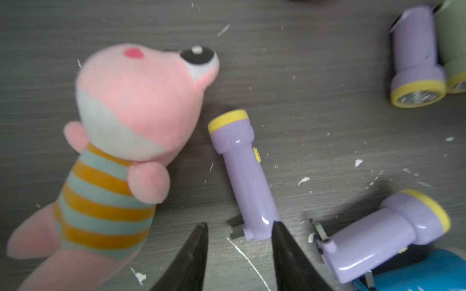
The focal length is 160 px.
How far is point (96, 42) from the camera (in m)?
0.207
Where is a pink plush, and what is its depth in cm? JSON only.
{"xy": [141, 105], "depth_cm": 11.2}
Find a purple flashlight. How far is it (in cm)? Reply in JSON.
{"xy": [241, 171], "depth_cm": 15.9}
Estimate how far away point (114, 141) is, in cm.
11.2
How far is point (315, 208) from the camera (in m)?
0.191
